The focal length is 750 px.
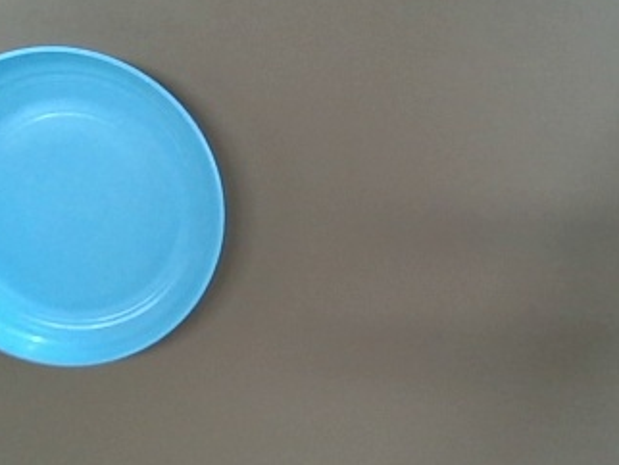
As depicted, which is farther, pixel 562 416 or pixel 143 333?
pixel 562 416

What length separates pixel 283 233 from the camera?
0.478 m

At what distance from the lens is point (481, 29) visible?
0.455m

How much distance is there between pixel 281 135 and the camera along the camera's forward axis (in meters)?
0.464

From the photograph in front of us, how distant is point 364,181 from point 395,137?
0.110ft

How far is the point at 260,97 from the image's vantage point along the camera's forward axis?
1.506 ft

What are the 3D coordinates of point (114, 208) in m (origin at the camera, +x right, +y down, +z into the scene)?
(-0.123, -0.015, 0.465)

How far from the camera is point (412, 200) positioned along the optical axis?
47.6 centimetres

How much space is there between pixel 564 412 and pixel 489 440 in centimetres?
5.4

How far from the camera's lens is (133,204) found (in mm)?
465

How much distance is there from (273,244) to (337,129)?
0.084m

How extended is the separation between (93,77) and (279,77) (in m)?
0.112

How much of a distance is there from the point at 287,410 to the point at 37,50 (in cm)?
27.9

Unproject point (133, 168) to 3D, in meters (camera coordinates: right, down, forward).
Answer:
(-0.110, -0.040, 0.460)

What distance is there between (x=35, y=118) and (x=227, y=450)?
0.253 metres

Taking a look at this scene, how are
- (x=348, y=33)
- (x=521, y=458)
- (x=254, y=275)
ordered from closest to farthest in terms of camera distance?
(x=348, y=33) → (x=254, y=275) → (x=521, y=458)

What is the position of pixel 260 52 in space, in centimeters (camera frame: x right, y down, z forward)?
(-3.0, -11.0, 45.3)

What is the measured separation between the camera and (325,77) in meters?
0.458

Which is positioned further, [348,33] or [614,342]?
[614,342]

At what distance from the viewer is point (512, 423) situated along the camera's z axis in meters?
0.512

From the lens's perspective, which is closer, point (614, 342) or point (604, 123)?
point (604, 123)

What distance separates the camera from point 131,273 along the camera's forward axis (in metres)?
0.475

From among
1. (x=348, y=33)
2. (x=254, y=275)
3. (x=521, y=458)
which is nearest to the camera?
(x=348, y=33)
